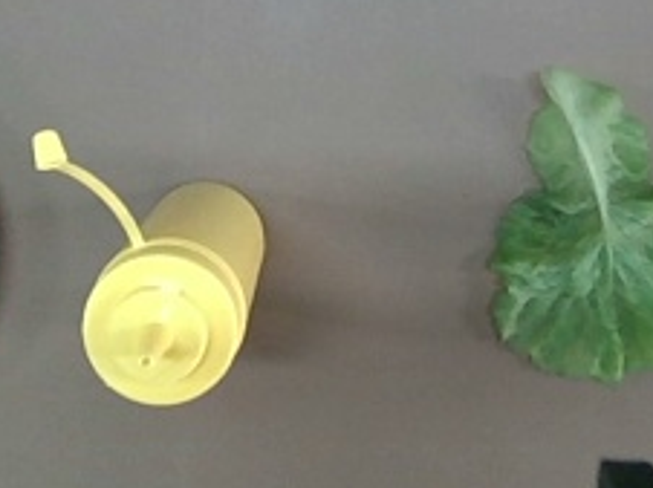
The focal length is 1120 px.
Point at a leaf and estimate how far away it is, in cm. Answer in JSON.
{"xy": [599, 258], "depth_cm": 58.2}
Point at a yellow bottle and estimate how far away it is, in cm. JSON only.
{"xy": [169, 307], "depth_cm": 43.2}
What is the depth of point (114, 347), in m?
0.44
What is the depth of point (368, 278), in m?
0.60
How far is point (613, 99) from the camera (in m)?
0.58
